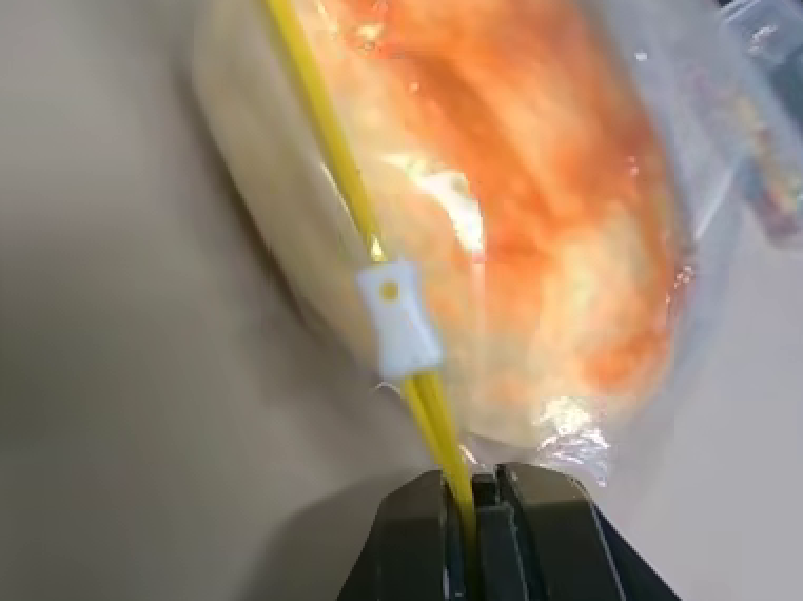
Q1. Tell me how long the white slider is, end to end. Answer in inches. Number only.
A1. 0.5

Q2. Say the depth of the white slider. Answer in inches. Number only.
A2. 3.6

